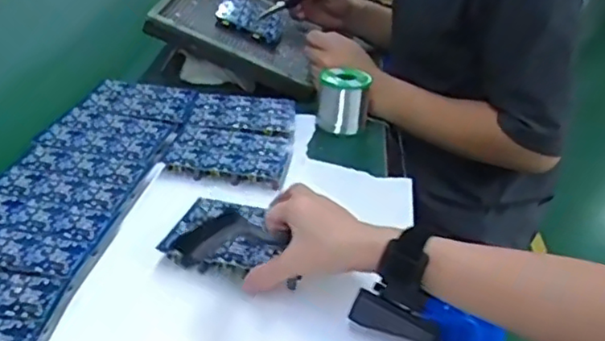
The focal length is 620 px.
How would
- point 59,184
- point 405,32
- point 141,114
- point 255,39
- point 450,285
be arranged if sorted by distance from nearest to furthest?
point 450,285 < point 59,184 < point 141,114 < point 255,39 < point 405,32

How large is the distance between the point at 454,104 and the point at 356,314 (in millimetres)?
413

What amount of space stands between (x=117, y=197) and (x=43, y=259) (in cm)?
11.0

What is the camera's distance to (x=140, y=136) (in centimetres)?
73.4

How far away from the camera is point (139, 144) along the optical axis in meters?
0.72

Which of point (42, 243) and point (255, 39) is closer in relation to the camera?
point (42, 243)

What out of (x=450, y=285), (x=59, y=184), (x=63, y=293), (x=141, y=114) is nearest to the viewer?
(x=450, y=285)

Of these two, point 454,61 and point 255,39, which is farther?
point 255,39

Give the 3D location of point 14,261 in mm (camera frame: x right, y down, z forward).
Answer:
(-242, 76, 527)

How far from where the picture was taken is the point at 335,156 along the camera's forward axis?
0.76 meters

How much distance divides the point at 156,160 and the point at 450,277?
1.234 ft

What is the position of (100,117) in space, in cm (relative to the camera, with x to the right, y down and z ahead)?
(-24.9, -6.5, 76.9)

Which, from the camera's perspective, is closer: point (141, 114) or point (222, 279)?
point (222, 279)

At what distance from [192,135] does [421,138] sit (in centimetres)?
32.1

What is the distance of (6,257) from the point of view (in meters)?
0.53

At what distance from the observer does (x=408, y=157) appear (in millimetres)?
927

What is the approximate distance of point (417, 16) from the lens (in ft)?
3.47

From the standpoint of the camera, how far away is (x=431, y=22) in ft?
3.43

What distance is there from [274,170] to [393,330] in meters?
0.26

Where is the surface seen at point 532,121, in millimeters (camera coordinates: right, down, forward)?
(282, -60, 763)

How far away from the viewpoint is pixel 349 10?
1071 millimetres

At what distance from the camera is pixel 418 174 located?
3.019ft

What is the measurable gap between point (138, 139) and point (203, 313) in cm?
27.1
